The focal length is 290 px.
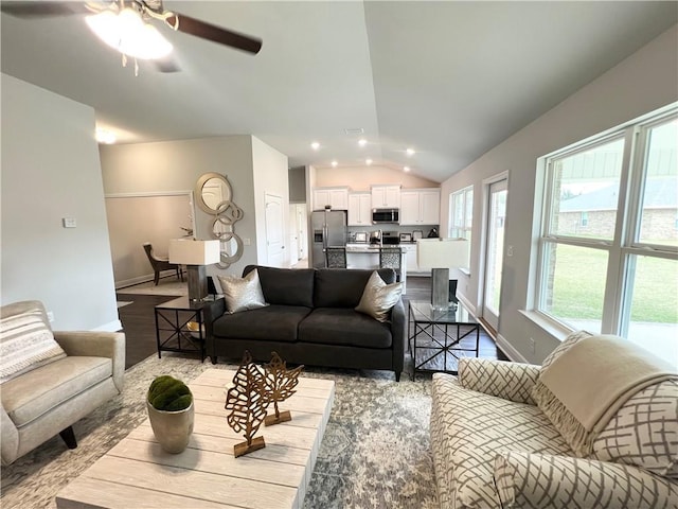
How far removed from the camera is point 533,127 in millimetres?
2609

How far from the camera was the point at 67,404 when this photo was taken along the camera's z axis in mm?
1751

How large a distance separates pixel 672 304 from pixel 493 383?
3.25 ft

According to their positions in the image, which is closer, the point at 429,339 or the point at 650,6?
the point at 650,6

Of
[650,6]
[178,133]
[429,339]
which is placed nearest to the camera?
[650,6]

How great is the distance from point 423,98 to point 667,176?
2012 mm

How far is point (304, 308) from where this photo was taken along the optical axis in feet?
9.88

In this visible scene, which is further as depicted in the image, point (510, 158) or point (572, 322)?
point (510, 158)

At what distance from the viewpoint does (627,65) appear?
1.56 metres

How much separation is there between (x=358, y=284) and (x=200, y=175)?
3.63 meters

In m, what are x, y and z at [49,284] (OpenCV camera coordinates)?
(-3.14, 0.33, 3.12)

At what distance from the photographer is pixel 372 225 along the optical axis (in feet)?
25.5

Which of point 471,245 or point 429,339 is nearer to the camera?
point 429,339

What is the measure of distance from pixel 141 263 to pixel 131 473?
6906mm

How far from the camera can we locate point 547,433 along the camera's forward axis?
4.28ft

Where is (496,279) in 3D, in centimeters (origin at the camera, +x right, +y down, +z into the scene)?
(213, 34, 389)

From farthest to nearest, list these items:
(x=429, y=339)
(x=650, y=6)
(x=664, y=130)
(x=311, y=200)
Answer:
(x=311, y=200)
(x=429, y=339)
(x=664, y=130)
(x=650, y=6)

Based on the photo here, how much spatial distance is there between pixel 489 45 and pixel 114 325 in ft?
16.4

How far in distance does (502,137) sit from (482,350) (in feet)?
7.82

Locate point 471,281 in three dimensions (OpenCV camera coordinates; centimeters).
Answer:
(214, 44, 464)

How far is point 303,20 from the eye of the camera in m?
2.11

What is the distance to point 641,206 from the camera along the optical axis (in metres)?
1.64

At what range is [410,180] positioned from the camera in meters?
7.70
